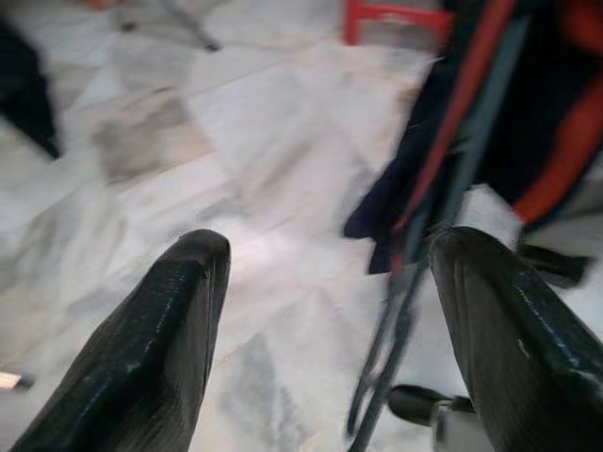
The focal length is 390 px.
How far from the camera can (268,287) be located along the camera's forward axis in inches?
36.16

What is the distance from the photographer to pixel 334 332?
86.5 cm

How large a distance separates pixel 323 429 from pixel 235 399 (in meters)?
0.204

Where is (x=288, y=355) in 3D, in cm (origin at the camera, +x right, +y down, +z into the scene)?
(-4.0, 29.7, 86.0)

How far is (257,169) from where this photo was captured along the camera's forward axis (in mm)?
1029

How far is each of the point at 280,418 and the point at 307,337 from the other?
0.179 metres

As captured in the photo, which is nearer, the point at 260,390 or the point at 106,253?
the point at 260,390

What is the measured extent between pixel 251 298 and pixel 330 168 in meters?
0.388

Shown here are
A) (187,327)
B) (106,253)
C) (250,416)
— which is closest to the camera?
(187,327)

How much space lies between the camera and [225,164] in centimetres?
105.0

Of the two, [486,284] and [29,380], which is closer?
[486,284]

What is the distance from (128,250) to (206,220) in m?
0.224

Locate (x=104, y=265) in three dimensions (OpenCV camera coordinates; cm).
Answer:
(-53.5, 10.8, 100.1)

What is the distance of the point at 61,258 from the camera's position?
3.379ft

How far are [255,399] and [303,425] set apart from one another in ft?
0.385

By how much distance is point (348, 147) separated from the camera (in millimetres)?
1012

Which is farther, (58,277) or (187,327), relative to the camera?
(58,277)

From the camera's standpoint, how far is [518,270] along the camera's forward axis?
2.74 inches

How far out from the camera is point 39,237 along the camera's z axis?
1068 mm

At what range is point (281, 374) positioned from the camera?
0.849m

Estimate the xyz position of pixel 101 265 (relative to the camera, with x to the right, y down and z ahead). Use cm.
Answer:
(-54.3, 10.8, 100.2)

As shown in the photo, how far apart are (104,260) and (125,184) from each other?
225mm

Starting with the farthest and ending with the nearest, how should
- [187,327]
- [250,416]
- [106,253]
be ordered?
1. [106,253]
2. [250,416]
3. [187,327]
